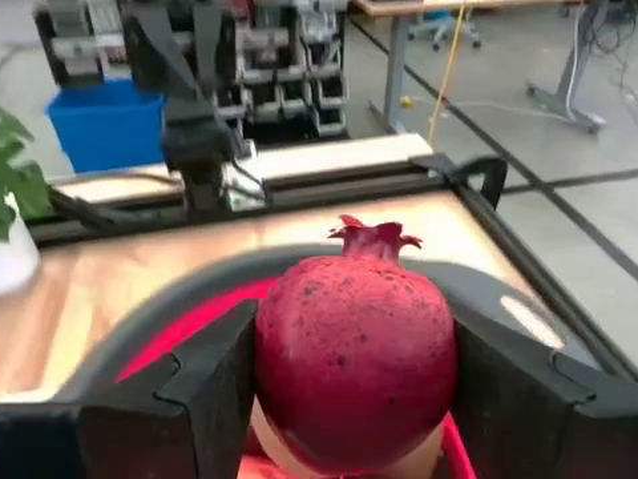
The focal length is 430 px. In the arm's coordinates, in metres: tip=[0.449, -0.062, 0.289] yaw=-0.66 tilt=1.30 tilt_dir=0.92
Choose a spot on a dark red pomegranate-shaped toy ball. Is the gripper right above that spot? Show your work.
Dark red pomegranate-shaped toy ball: pixel (355, 342)
Spot straight below the gripper: (342, 313)
Offset right in the picture ≈ 0.000 m
Offset up in the picture ≈ -0.024 m
Picture right, in the arm's axes = (cos(yaw), sin(yaw)) = (cos(-0.66), sin(-0.66)) = (0.790, -0.613)
Picture up, in the arm's axes = (-sin(yaw), cos(yaw)) = (0.613, 0.790)
Move = offset right × picture right + offset up × picture up = 0.000 × (0.790, -0.613) + (-0.024) × (0.613, 0.790) = (-0.015, -0.019) m
Goal = tip + move = (0.449, -0.062) + (-0.015, -0.019) = (0.434, -0.081) m
Distance to move = √((-0.015)² + (-0.019)²) = 0.024 m
Lined up (within 0.02 m)? 0.024 ≥ 0.02, so no
